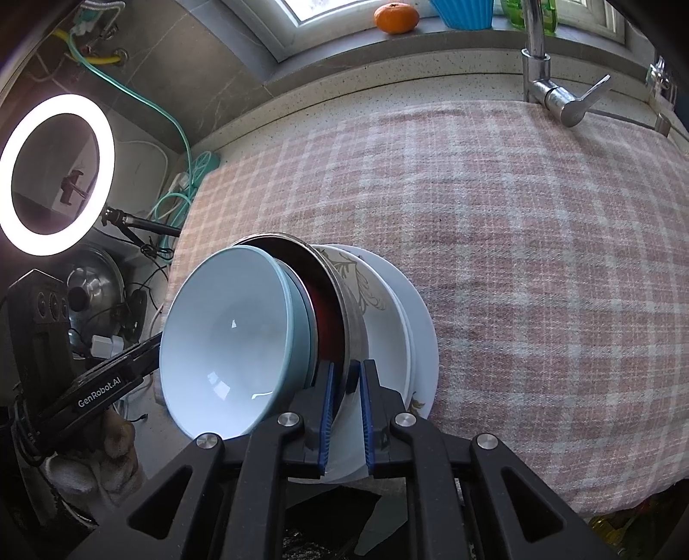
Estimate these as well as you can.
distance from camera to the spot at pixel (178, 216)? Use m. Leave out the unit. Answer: 0.493
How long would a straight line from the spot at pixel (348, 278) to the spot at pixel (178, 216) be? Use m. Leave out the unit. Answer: 0.510
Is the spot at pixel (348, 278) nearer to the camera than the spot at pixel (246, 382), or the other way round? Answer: spot at pixel (246, 382)
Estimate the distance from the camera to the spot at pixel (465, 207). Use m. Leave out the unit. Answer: 0.211
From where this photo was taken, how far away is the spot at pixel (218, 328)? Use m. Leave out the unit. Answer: 0.157
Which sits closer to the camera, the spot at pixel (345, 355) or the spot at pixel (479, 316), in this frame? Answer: spot at pixel (345, 355)
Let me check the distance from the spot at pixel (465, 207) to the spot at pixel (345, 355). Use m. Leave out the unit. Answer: 0.176
